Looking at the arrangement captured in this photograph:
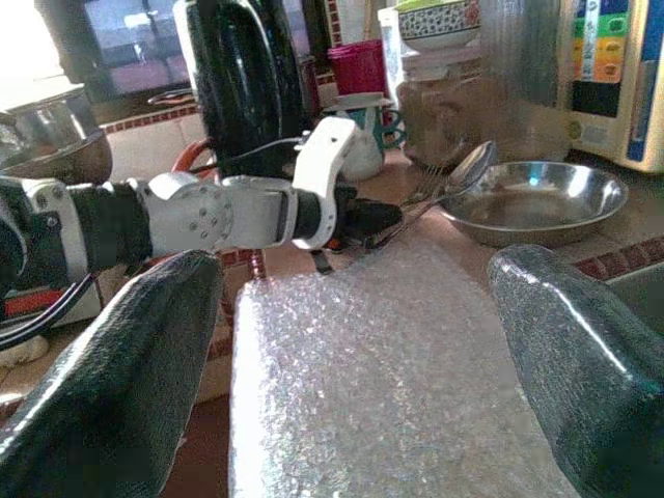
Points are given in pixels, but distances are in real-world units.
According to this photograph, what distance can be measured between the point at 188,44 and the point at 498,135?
396mm

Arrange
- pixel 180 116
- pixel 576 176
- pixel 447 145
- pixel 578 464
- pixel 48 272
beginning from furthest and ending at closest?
pixel 180 116 → pixel 447 145 → pixel 576 176 → pixel 48 272 → pixel 578 464

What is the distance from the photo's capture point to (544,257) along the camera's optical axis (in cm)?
8.6

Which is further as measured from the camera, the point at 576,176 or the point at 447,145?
the point at 447,145

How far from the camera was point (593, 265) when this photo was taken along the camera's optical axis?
325 millimetres

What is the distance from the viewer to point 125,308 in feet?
0.223

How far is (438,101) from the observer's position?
49.4 centimetres

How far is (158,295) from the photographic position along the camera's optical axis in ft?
0.238

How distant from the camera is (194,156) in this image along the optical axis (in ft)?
1.778

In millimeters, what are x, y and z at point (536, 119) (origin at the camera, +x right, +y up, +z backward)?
(227, 137, -459)

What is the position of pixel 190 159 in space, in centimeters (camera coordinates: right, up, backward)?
(-18.0, 10.6, -52.8)

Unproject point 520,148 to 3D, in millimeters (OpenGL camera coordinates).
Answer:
(218, 109, -480)

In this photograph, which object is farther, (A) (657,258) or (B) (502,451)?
(A) (657,258)

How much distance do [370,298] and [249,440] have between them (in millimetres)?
132

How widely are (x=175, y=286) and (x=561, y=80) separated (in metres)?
0.488

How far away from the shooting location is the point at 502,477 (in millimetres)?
176

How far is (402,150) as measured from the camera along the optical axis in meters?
0.602

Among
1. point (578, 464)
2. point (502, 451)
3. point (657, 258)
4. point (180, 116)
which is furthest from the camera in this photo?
point (180, 116)

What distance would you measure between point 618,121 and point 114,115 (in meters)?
0.920

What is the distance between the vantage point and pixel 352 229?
381mm

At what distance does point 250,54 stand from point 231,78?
3.8 cm

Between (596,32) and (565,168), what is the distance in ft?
0.436
